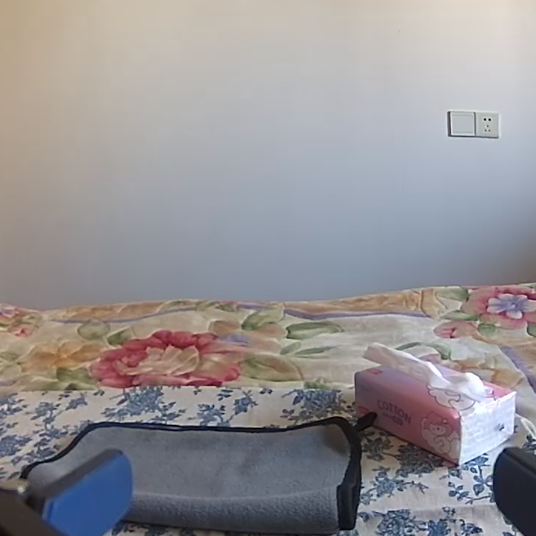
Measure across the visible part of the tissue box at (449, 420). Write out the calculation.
True span ≈ 17.2 cm
Opposite edges: (356, 404), (513, 431)
Span in pixels = √((513 - 356)² + (431 - 404)²) = 159 px
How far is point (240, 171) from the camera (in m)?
1.769
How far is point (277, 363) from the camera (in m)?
0.851
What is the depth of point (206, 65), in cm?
167.3
